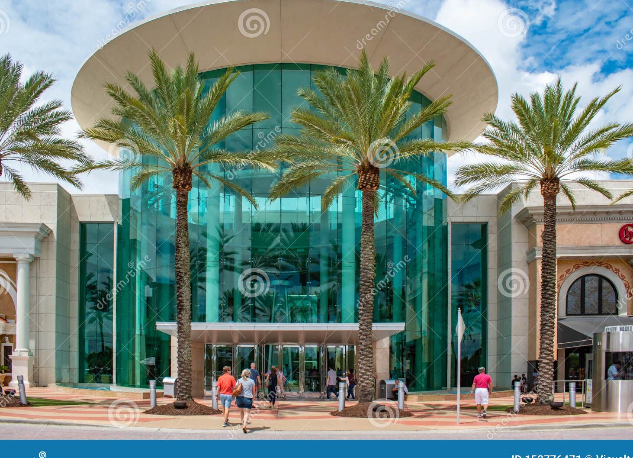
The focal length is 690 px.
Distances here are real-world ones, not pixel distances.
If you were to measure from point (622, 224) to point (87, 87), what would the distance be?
27615mm

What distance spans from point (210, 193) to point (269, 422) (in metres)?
14.1

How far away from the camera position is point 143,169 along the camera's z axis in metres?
31.6

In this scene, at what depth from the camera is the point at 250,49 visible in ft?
105

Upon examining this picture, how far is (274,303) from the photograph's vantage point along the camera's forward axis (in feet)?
98.1

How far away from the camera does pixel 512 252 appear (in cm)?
3575

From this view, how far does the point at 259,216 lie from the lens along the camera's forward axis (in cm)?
3051

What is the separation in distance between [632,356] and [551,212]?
5.66 metres

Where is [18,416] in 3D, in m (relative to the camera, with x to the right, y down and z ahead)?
(-8.46, 5.32, 19.66)

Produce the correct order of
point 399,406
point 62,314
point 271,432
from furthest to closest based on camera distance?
point 62,314 → point 399,406 → point 271,432

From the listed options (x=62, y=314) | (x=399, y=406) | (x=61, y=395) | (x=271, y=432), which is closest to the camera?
(x=271, y=432)

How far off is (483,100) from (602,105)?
1232 cm

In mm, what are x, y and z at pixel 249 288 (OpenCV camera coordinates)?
(-2949, 2618, 30200)

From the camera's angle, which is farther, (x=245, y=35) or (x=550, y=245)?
(x=245, y=35)

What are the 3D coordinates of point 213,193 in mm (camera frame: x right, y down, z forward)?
(-4638, -1582, 30999)

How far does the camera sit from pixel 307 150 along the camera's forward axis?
23796 mm

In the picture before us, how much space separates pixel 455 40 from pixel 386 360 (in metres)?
15.5

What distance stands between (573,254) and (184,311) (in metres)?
20.3

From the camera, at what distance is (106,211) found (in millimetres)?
38446

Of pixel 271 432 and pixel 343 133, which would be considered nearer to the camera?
pixel 271 432

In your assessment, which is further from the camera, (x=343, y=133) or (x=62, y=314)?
(x=62, y=314)

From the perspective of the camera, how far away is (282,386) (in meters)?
28.6

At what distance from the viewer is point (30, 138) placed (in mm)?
24579
